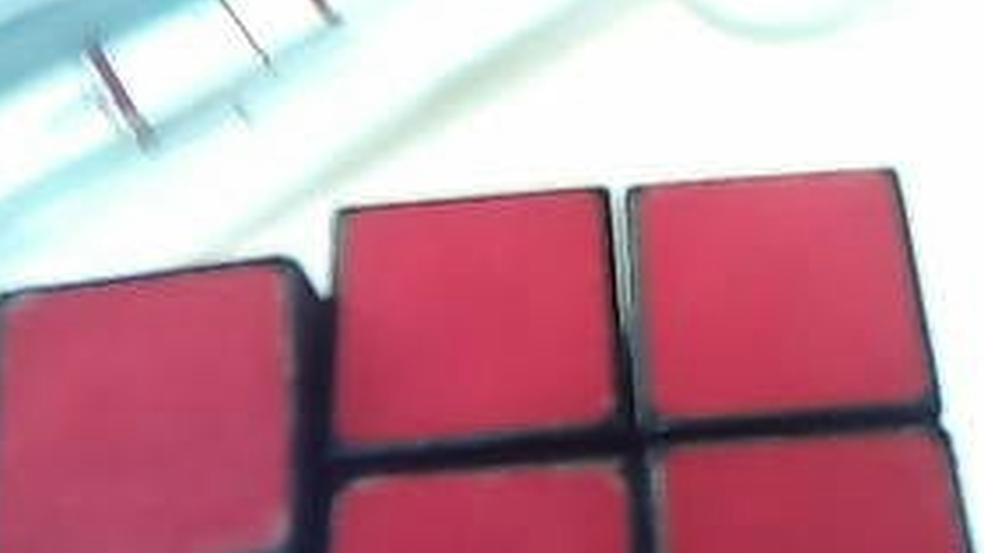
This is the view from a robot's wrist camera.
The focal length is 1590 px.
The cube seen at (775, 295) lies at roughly 0.098m from the camera.
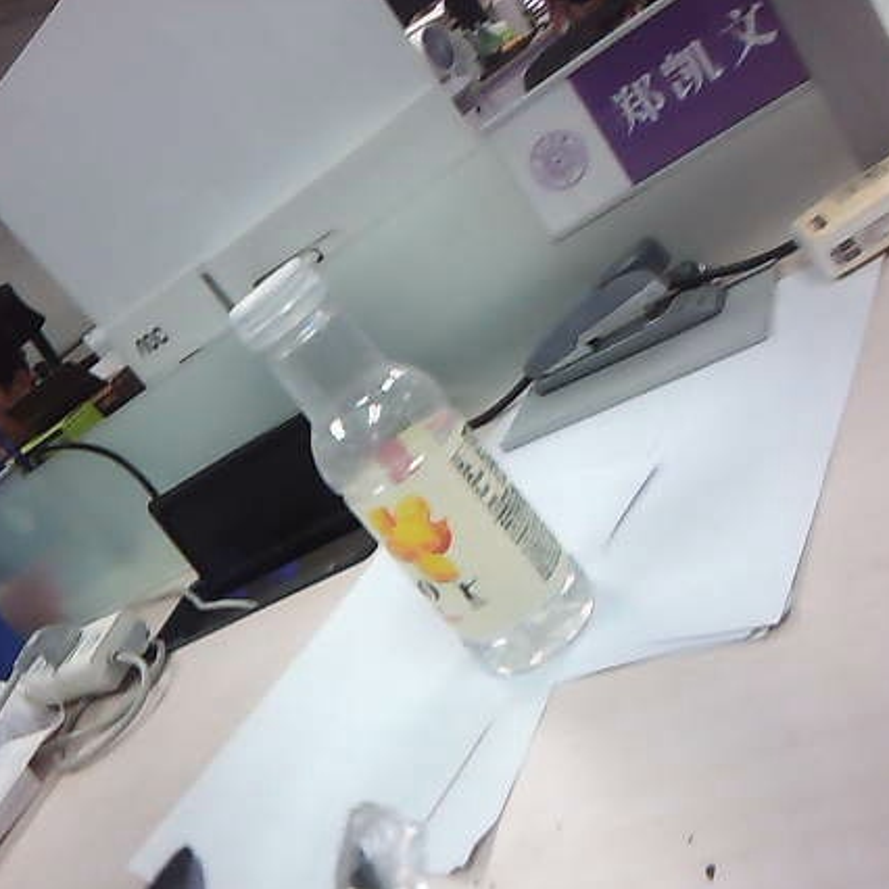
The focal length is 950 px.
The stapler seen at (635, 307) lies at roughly 0.609m from the camera.
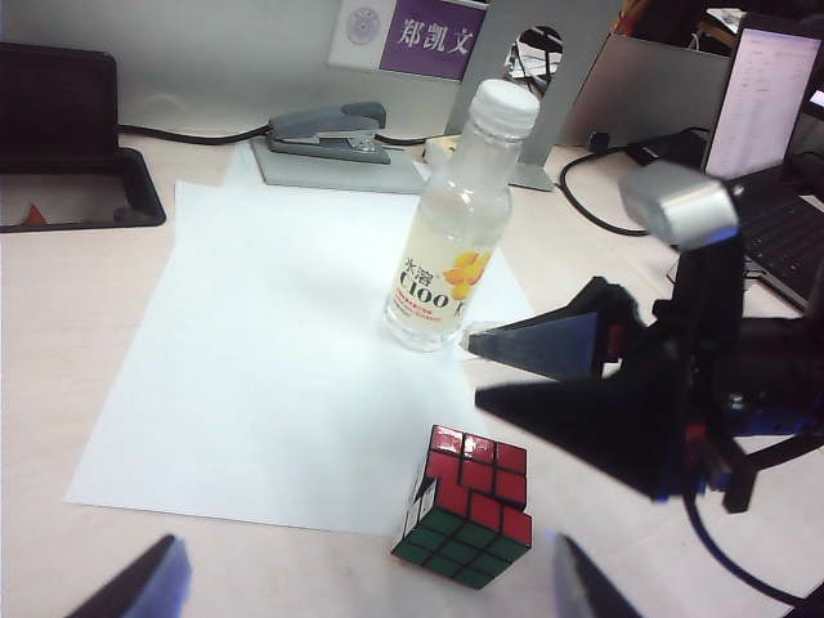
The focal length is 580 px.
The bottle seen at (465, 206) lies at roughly 0.384m from the camera.
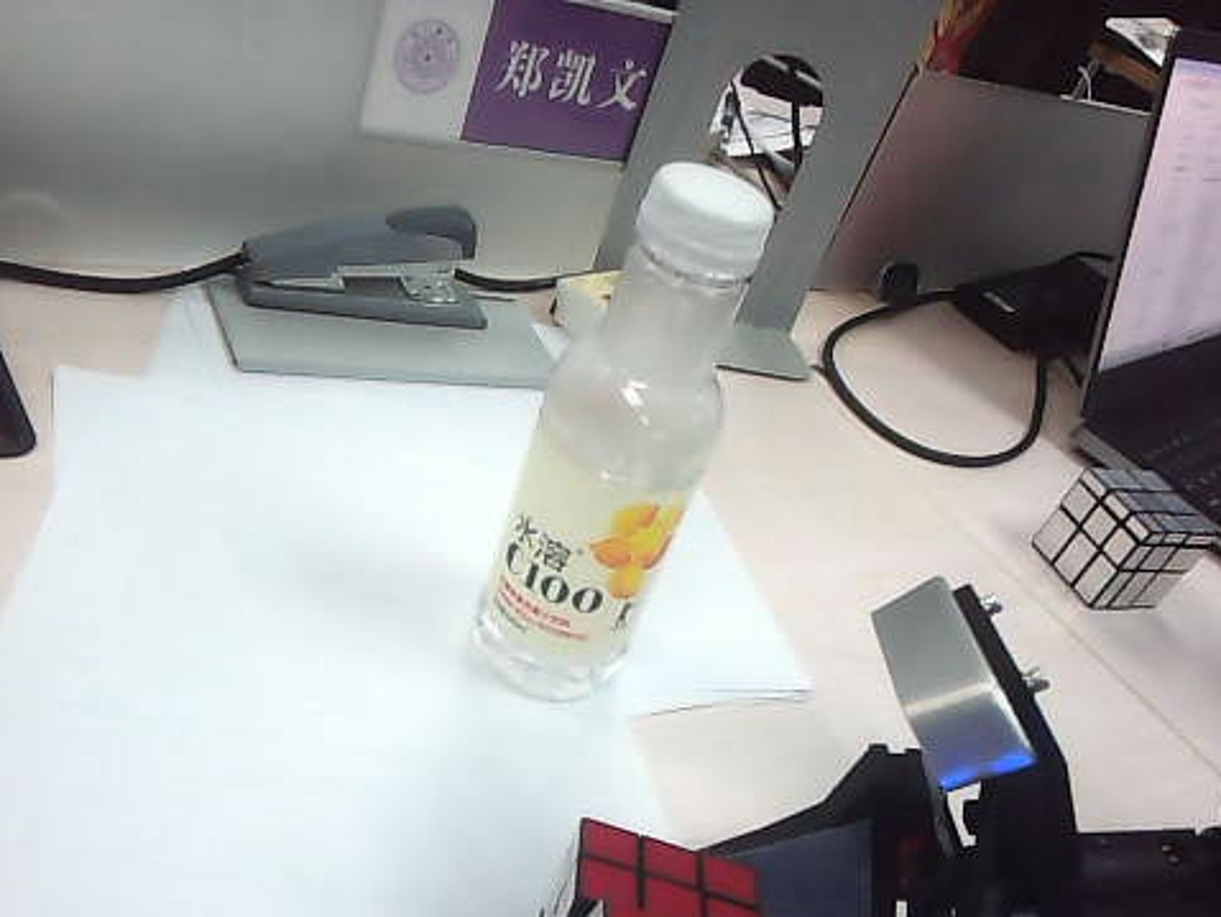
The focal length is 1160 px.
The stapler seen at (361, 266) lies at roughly 0.616m from the camera.
